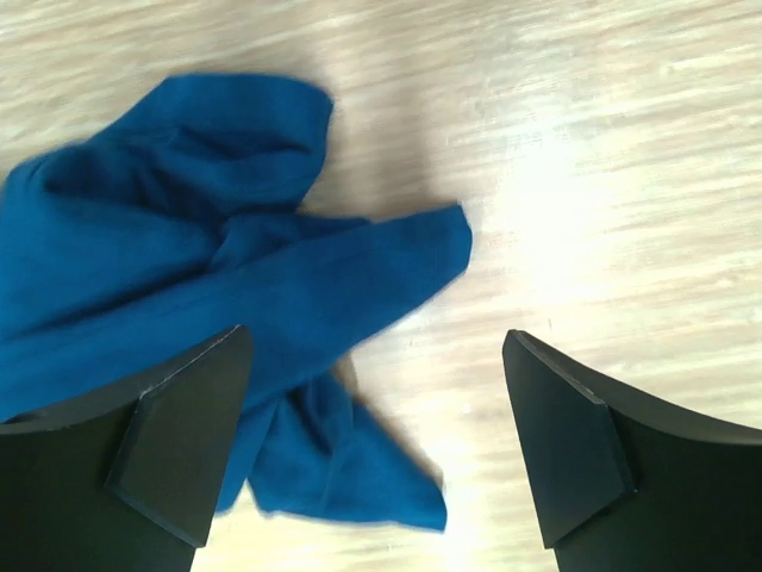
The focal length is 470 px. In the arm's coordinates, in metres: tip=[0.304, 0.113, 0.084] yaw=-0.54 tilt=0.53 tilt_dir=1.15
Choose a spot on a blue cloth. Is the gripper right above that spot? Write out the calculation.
Blue cloth: at (155, 235)
Going straight down, the gripper lands at: (383, 292)
Gap right in the picture ≈ -0.081 m
Gap up in the picture ≈ 0.027 m
Picture right, in the arm's axes = (cos(yaw), sin(yaw)) = (cos(-0.54), sin(-0.54)) = (0.858, -0.514)
Picture up, in the arm's axes = (-sin(yaw), cos(yaw)) = (0.514, 0.858)
Move = gap right × picture right + gap up × picture up = -0.081 × (0.858, -0.514) + 0.027 × (0.514, 0.858) = (-0.056, 0.065) m
New position = tip + move = (0.304, 0.113) + (-0.056, 0.065) = (0.248, 0.178) m
Distance to move = √((-0.056)² + 0.065²) = 0.086 m
Lined up (within 0.02 m)? 0.086 ≥ 0.02, so no
